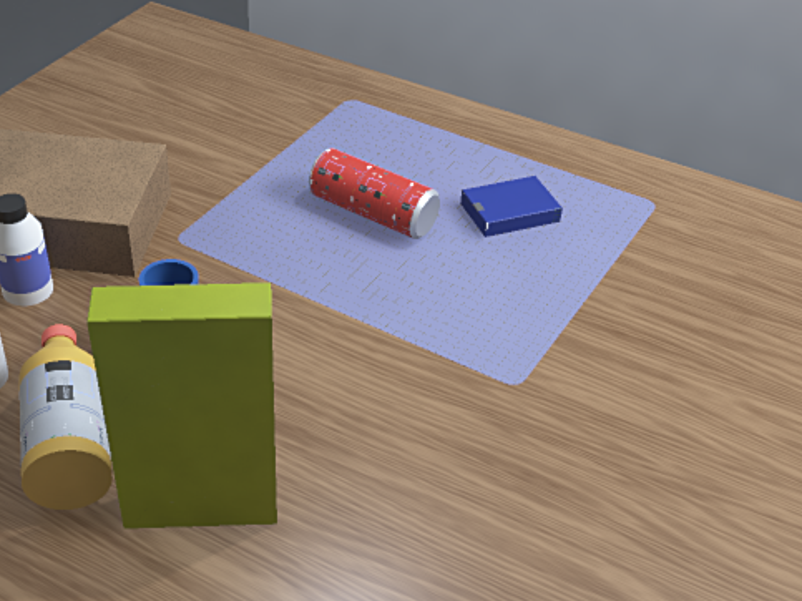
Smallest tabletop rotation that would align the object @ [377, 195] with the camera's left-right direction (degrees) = 33
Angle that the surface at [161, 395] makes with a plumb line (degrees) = 0
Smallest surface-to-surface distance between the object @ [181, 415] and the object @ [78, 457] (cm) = 0.7
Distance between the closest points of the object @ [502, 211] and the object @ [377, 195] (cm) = 3.8
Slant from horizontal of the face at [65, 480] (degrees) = 90
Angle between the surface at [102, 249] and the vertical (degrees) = 0
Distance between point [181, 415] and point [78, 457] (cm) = 11.0
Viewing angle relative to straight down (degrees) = 50
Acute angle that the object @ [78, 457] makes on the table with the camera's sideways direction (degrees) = 75
